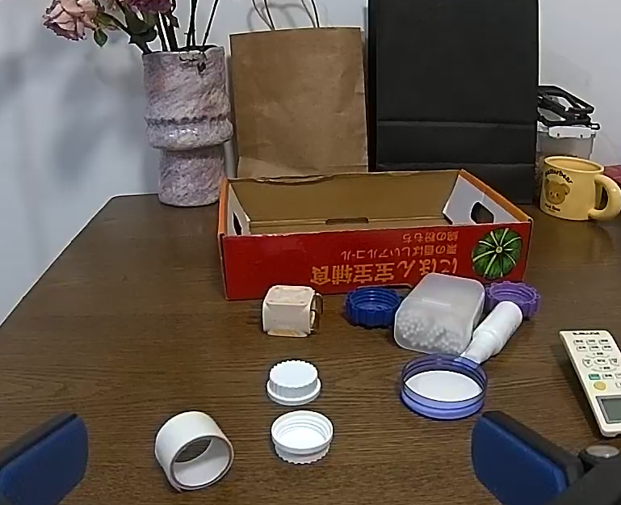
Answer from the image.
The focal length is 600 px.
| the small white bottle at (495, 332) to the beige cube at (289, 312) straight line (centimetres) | 18.1 |
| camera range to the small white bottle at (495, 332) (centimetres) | 49.5 |
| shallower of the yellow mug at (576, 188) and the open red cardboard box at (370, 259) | open red cardboard box |
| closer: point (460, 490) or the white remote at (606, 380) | point (460, 490) |
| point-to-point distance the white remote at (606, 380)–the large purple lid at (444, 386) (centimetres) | 13.2 |
